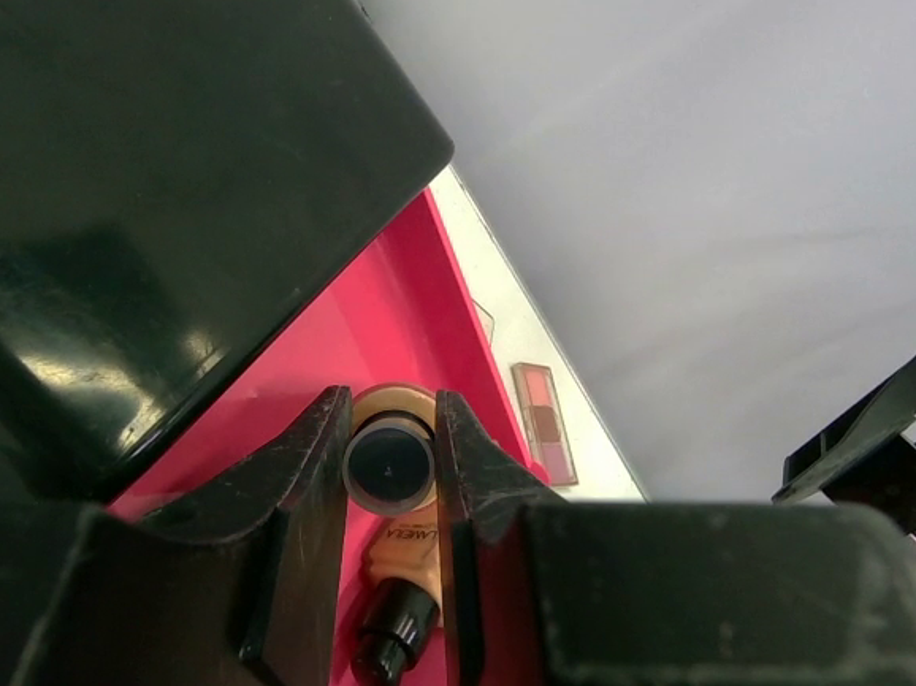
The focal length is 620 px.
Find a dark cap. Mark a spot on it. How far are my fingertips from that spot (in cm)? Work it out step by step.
Where the fingertips would meet: pixel (393, 404), depth: about 14.9 cm
Dark cap: pixel (401, 620), depth: about 19.8 cm
Ahead = object depth - fingertip depth = 19.8 - 14.9 = 4.9 cm
Right of the fingertips: about 0.1 cm
Down from the fingertips: about 7.5 cm
Total distance = sqrt(ahead^2 + right^2 + down^2) = sqrt(4.9^2 + 0.1^2 + 7.5^2) = 9.0 cm
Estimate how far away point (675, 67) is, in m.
0.513
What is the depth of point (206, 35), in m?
0.141
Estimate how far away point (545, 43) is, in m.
0.551
